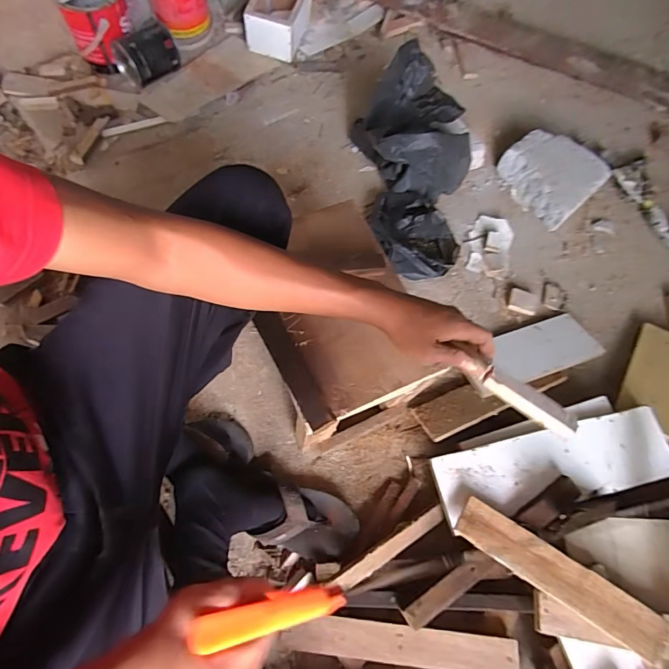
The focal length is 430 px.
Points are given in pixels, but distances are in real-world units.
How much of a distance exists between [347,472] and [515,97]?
3.468 ft

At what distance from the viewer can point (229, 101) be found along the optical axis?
1046mm

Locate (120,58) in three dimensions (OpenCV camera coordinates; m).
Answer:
(-0.520, -0.668, 0.998)

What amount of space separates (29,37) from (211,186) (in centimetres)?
94.7

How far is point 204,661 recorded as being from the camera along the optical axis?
29.8 cm

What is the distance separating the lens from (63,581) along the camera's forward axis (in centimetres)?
36.9

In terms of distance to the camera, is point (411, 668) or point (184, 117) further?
point (184, 117)

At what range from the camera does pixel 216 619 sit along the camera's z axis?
29.8 centimetres

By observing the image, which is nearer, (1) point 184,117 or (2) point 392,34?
(1) point 184,117

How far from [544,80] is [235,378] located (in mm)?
1121

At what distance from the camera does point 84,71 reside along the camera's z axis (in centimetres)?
104.1

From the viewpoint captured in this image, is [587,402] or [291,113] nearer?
[587,402]

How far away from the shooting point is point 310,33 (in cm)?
116.1

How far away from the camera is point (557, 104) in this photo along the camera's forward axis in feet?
3.809

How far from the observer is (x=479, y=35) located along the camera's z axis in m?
1.191

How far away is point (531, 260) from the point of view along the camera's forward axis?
953 mm

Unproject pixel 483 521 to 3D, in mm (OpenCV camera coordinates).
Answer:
(222, 282, 673)

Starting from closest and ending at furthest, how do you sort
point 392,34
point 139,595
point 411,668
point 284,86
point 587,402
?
point 139,595 → point 411,668 → point 587,402 → point 284,86 → point 392,34

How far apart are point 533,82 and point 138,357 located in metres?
1.241

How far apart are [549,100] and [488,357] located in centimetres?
98.5

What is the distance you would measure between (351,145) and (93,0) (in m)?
0.679

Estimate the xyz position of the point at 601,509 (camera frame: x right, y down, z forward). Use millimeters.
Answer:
(414, 273, 710)

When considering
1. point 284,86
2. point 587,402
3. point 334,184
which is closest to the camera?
point 587,402
